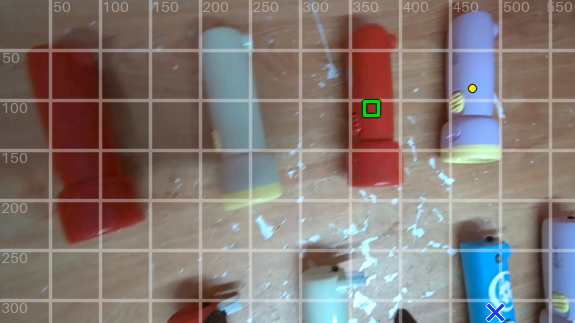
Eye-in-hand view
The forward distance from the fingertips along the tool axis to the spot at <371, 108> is 145 mm.
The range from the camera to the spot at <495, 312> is 229 mm.
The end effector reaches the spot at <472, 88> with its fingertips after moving 141 mm to the right, 46 mm up and 171 mm forward.
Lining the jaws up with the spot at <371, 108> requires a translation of 50 mm to the right and 36 mm up.
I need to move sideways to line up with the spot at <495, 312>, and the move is 161 mm to the right.
